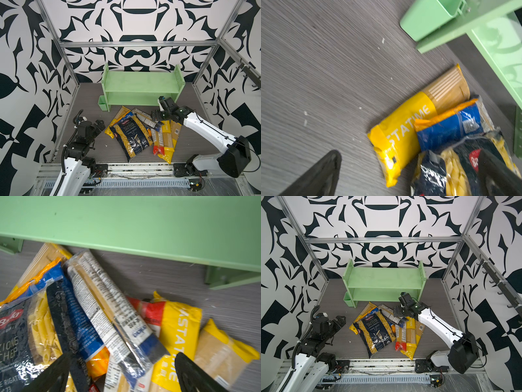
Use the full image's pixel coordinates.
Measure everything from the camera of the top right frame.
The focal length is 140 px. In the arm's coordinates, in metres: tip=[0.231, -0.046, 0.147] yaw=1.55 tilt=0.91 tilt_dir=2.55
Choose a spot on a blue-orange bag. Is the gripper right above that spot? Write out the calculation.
Blue-orange bag: at (445, 132)
Where the gripper would land: (348, 137)
Gap right in the image: about 0.152 m
Gap up in the image: about 0.002 m
Image right, in the arm's axes = (cos(yaw), sin(yaw)) = (cos(1.55), sin(1.55)) = (0.021, 1.000)
Image up, in the arm's axes = (-sin(yaw), cos(yaw)) = (-1.000, 0.021)
Move = gap right * image right + gap up * image up = 0.152 * (0.021, 1.000) + 0.002 * (-1.000, 0.021) = (0.001, 0.152) m
New position = tip + move = (0.231, -0.046) + (0.001, 0.152) = (0.232, 0.106) m
Length of the move = sqrt(0.001^2 + 0.152^2) = 0.152 m
Lined up (within 0.02 m)? 0.152 >= 0.02, so no
